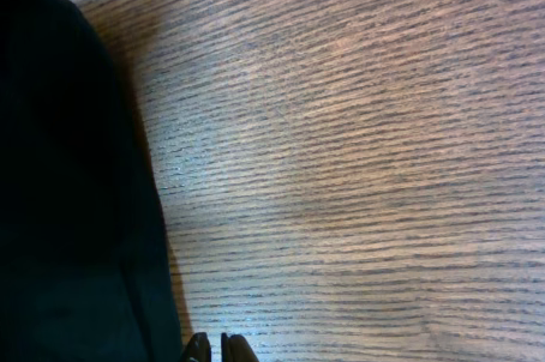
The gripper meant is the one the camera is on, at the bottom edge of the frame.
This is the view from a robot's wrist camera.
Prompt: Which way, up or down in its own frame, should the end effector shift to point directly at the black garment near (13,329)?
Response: down

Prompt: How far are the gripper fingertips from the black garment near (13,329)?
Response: 120 millimetres

